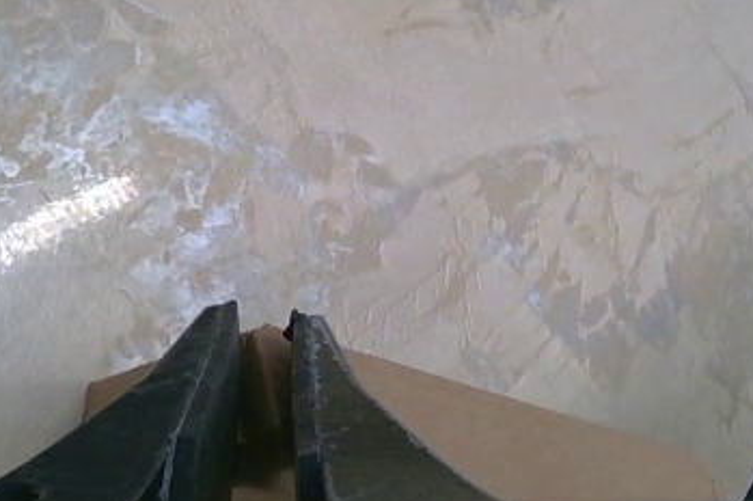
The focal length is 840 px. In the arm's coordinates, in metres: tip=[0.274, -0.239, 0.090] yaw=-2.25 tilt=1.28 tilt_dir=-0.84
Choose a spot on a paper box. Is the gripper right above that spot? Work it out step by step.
Paper box: at (536, 456)
Spot straight below the gripper: (264, 331)
Offset right in the image ≈ 0.066 m
Offset up in the image ≈ -0.017 m
Image right, in the arm's axes = (cos(yaw), sin(yaw)) = (cos(-2.25), sin(-2.25)) = (-0.628, -0.778)
Image up, in the arm's axes = (-sin(yaw), cos(yaw)) = (0.778, -0.628)
Move = offset right · image right + offset up · image up = 0.066 · (-0.628, -0.778) + (-0.017) · (0.778, -0.628) = (-0.055, -0.041) m
New position = tip + move = (0.274, -0.239) + (-0.055, -0.041) = (0.219, -0.280) m
Length of the move = √((-0.055)² + (-0.041)²) = 0.069 m
Lined up (within 0.02 m)? 0.069 ≥ 0.02, so no
